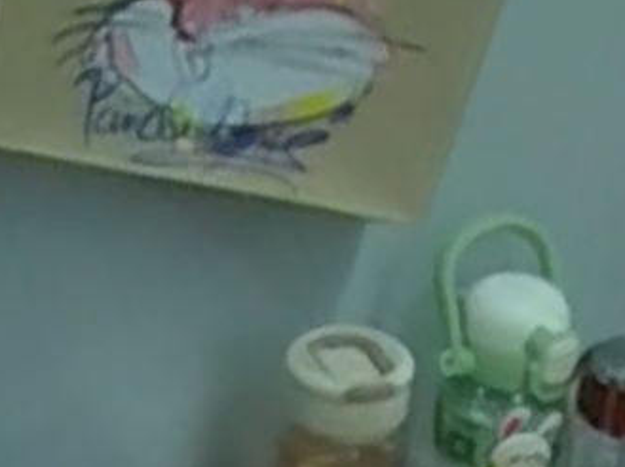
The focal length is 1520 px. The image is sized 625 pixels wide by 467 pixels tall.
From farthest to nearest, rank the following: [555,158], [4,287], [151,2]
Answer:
[4,287] > [555,158] > [151,2]

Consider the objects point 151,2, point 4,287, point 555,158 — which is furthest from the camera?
point 4,287

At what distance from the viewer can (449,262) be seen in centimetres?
87.4

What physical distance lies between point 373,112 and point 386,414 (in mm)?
164

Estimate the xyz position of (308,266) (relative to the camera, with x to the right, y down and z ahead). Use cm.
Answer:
(-0.2, 2.1, 94.4)

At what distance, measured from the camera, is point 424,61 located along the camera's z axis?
0.812 m

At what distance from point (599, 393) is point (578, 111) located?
6.58 inches

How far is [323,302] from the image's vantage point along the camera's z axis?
0.955m

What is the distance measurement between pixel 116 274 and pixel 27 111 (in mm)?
165

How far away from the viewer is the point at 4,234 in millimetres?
962

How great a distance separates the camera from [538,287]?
91.0 centimetres

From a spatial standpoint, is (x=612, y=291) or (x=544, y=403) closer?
(x=544, y=403)

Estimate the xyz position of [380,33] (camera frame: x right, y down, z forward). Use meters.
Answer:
(0.035, -0.104, 0.798)

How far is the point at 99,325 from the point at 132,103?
245mm

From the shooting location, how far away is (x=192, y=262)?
3.125 feet

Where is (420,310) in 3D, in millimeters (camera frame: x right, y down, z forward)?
(67, 48, 941)

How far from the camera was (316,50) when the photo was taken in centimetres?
82.1

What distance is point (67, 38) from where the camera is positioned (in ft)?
2.557

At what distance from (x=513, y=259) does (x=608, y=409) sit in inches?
4.31

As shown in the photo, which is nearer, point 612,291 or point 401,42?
point 401,42

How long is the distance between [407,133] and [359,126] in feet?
0.098

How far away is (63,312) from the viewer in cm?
100.8
